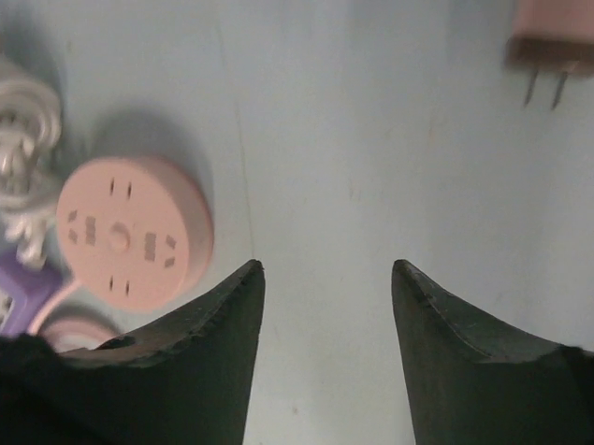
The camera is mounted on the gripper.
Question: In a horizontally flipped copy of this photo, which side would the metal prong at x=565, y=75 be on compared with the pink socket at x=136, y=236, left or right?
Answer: left

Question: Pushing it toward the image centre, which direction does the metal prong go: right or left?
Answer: left

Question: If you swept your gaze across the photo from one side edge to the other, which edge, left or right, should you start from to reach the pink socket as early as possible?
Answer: left

